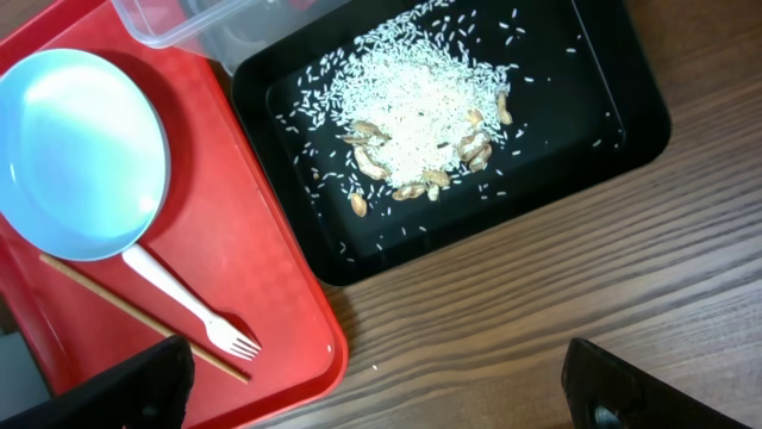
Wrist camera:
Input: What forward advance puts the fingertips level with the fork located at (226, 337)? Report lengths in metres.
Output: 0.201 m
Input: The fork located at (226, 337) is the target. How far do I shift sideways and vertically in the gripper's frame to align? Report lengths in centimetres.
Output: Left by 13.9 cm; down by 17.9 cm
